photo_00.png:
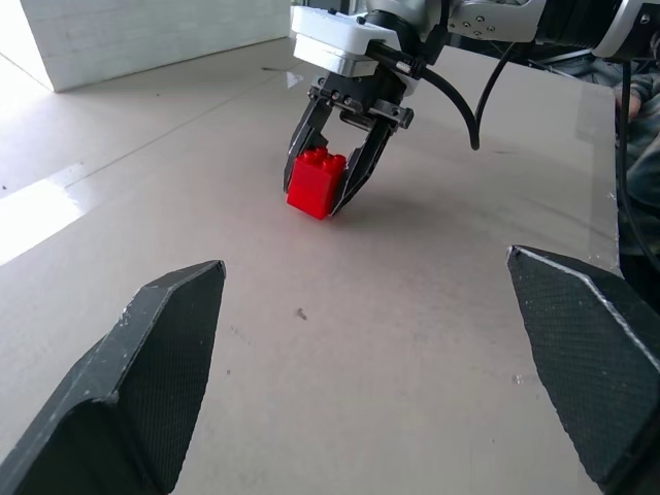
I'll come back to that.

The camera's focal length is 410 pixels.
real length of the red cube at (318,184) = 4.9 centimetres
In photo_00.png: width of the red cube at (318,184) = 3.4 centimetres
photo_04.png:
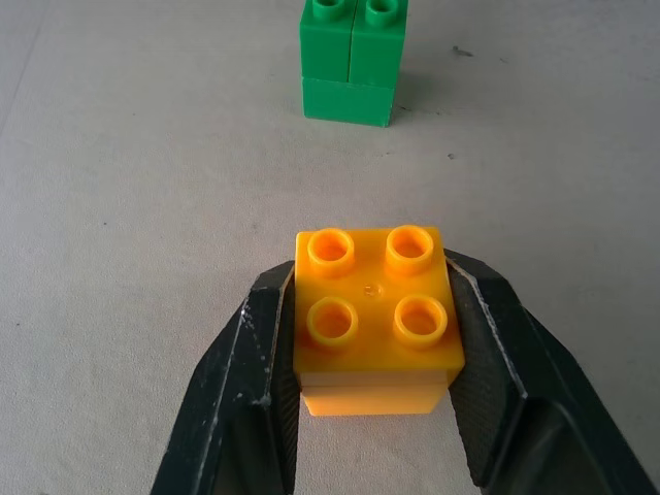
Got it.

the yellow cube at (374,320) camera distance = 8.0 centimetres
